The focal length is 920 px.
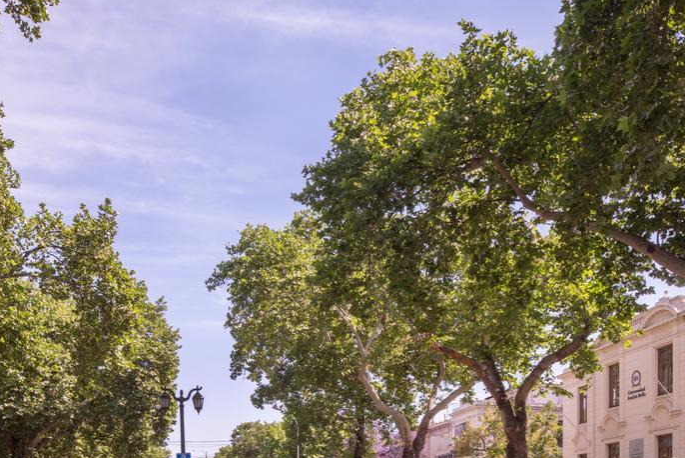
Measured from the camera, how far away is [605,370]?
42758mm

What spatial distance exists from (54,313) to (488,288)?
65.0 feet

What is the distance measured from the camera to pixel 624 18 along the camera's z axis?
1178 cm

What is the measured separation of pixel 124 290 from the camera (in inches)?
834

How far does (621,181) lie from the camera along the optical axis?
13307 millimetres

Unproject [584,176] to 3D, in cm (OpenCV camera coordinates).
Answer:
(389, -84, 1472)

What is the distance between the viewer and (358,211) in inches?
648

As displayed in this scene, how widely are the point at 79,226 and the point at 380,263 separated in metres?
7.06

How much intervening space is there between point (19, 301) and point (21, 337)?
2.99 feet

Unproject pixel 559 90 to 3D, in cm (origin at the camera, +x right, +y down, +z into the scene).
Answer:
(308, -196, 1306)

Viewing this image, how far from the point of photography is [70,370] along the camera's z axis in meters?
38.8

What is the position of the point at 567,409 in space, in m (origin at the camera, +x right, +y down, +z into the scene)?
(11.91, 9.53, 48.02)

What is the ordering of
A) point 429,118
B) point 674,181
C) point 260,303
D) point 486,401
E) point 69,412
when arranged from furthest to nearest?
point 486,401, point 69,412, point 260,303, point 429,118, point 674,181

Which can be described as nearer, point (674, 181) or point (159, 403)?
point (674, 181)

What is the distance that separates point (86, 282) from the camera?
21091 mm

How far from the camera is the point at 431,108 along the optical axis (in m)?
18.6

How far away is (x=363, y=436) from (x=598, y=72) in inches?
1447

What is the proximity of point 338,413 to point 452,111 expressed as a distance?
31557 mm

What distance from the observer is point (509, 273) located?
1964cm

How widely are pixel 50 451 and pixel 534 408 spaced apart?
121 ft

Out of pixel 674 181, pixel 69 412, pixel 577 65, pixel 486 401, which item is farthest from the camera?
pixel 486 401

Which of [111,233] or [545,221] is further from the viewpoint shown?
[111,233]

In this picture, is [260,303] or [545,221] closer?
[545,221]
